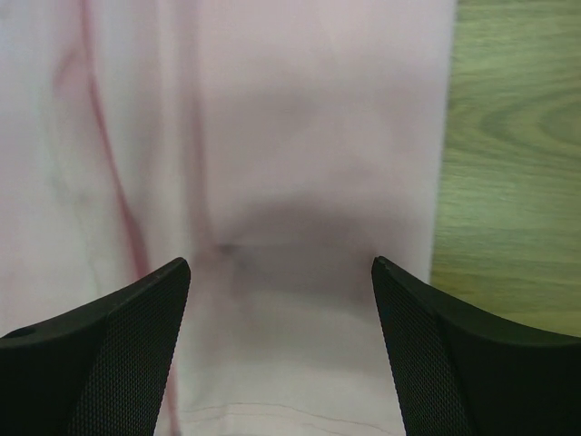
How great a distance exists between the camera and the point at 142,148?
0.156m

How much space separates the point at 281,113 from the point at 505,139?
0.288ft

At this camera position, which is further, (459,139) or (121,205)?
(121,205)

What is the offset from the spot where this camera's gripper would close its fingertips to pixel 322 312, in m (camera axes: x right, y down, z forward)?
(0.020, 0.025, 0.023)

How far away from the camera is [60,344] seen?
0.070 meters

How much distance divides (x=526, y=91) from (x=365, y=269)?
0.094m

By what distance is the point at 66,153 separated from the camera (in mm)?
163

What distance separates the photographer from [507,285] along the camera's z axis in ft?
0.510

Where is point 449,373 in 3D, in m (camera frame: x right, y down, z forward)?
(0.035, 0.034, 0.078)

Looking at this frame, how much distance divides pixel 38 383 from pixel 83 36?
0.454 feet

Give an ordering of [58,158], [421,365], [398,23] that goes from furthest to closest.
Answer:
[58,158], [398,23], [421,365]

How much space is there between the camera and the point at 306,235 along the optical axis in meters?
0.161

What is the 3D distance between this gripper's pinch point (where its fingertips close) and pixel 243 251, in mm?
25

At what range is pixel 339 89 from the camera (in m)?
0.138

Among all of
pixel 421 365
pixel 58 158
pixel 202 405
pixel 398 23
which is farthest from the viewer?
pixel 202 405

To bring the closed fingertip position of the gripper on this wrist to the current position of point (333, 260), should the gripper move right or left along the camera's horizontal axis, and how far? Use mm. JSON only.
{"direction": "right", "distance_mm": 25}

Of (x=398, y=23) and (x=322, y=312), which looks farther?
(x=322, y=312)

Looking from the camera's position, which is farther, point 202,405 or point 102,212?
point 202,405

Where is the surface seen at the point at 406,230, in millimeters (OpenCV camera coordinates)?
(49, 4, 154)

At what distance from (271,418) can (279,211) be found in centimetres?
12.3

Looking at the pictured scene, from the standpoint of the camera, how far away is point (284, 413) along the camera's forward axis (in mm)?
197

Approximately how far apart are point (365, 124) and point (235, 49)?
5.8cm

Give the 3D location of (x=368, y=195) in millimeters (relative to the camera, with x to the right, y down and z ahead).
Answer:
(32, -10, 151)

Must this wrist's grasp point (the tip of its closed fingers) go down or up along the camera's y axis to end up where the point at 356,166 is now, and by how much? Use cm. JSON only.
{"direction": "up", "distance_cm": 4.2}

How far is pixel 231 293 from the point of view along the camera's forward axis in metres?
0.176

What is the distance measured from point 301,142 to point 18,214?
5.84 inches

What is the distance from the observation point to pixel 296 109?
14.2 cm
